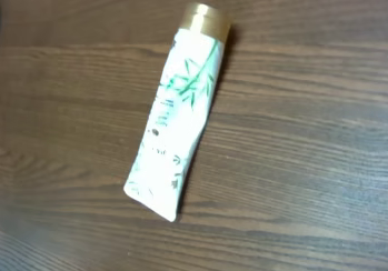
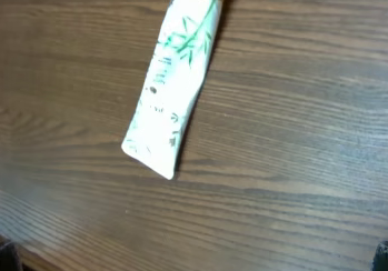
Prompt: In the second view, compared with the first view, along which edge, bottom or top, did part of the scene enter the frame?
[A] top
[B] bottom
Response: B

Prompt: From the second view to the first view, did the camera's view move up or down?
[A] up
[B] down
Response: A

